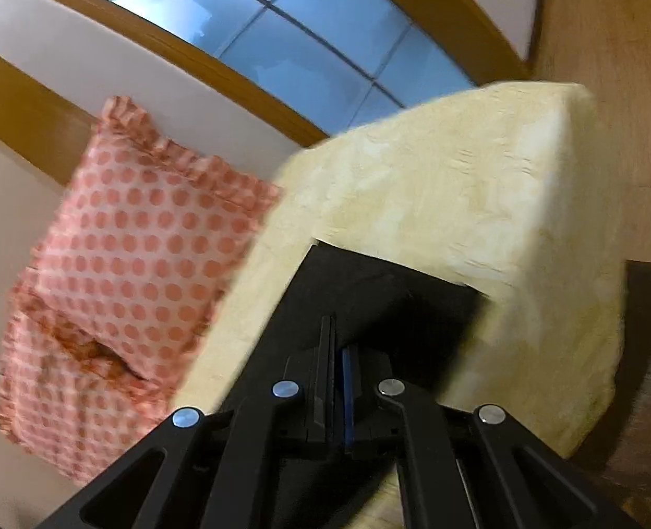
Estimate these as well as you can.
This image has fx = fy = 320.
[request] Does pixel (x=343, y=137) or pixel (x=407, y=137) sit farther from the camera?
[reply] Pixel (x=343, y=137).
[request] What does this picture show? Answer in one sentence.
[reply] A black gripper is held over a dark, flat item on a pale yellow covered surface, with pink polka-dot ruffled pillows to the left.
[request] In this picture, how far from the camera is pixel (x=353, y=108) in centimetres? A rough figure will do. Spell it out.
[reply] One hundred eleven centimetres.
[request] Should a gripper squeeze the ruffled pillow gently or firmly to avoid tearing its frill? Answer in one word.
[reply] Gently
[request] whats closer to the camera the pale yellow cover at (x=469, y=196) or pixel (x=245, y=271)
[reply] The pale yellow cover at (x=469, y=196).
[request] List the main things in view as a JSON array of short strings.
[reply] ["pink polka-dot pillows", "pale yellow cover", "black flat item", "black gripper", "wood trim", "bluish glossy panels", "wooden floor"]
